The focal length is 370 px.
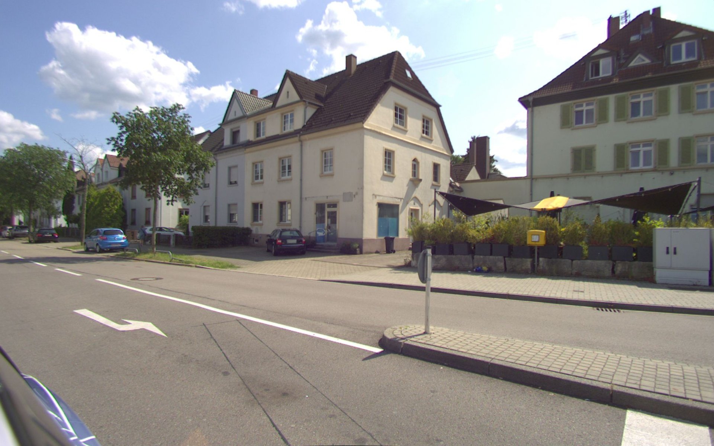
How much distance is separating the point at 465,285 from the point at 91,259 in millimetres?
19415

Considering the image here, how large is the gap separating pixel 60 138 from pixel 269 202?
1461 centimetres

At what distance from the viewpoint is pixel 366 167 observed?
20.9m

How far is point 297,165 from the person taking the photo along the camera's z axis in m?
24.4

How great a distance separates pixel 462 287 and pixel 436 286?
0.68 m

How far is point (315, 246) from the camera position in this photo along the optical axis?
2298cm

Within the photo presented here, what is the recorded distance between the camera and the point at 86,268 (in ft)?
48.1

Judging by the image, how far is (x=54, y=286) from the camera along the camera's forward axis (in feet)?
31.5

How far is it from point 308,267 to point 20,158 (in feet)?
142

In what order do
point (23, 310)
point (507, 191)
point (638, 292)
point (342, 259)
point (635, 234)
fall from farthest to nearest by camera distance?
point (507, 191) > point (342, 259) > point (635, 234) > point (638, 292) > point (23, 310)

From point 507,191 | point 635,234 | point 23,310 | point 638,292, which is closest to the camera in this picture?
point 23,310

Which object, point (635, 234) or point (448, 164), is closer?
point (635, 234)

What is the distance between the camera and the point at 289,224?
25158 millimetres

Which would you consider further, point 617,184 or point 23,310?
point 617,184

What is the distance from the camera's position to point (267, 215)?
26.5 metres

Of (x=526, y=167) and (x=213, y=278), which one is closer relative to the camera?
(x=213, y=278)

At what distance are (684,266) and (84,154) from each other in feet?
107

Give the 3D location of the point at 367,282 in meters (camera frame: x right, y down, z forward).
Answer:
(0.48, 1.72, 10.87)

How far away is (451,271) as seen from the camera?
13.2 metres

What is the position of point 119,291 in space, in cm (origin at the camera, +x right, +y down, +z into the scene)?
(-550, 162, 879)

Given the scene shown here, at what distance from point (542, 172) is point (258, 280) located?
2222 cm

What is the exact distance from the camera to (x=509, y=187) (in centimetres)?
2728

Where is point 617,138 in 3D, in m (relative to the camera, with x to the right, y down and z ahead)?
(16.74, -5.09, 23.33)
